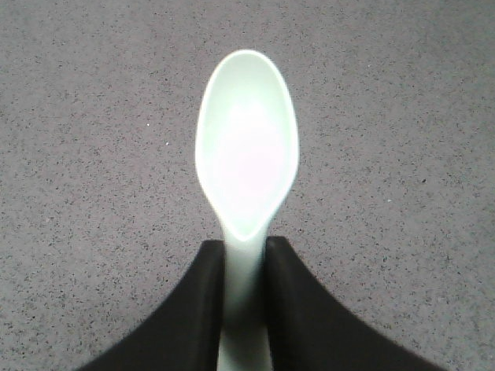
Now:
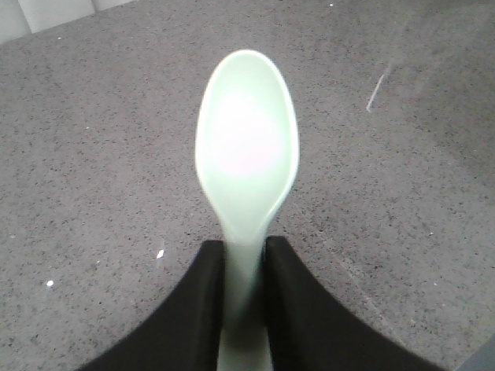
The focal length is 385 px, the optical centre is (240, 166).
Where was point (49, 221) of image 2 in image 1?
[336, 123]
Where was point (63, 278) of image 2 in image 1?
[344, 168]
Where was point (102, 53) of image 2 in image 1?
[389, 12]
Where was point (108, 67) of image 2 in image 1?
[392, 24]
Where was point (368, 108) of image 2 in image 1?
out of view
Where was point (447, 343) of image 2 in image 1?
out of view
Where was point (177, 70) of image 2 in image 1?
[453, 44]
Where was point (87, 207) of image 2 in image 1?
[367, 124]
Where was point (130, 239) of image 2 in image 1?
[400, 160]
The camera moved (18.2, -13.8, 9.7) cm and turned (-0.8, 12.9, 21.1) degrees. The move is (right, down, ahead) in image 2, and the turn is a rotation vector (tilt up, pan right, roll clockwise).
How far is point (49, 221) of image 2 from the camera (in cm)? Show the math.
Match in image 1: (336, 123)
Lens distortion: small
With the camera's turn undone = (336, 123) rotated by (0.8, -12.9, -21.1) degrees = (227, 103)
Shift in x = 227 − 49 = 178 px
Pixels from centre = 227 − 240 = -13 px
Depth = (focal length × move right − pixels from centre × move ahead) / shift = (385 × 18.2 − (-13) × 9.7) / 178 = (7007 − (-126.1)) / 178 = 7133.1 / 178 = 40.1 cm
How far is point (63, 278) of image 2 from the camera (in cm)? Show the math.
Match in image 1: (344, 168)
Lens distortion: small
With the camera's turn undone = (344, 168) rotated by (0.8, -12.9, -21.1) degrees = (250, 142)
Shift in x = 250 − 63 = 187 px
Pixels from centre = 250 − 240 = 10 px
Depth = (focal length × move right − pixels from centre × move ahead) / shift = (385 × 18.2 − 10 × 9.7) / 187 = (7007 − 97) / 187 = 6910 / 187 = 37.0 cm
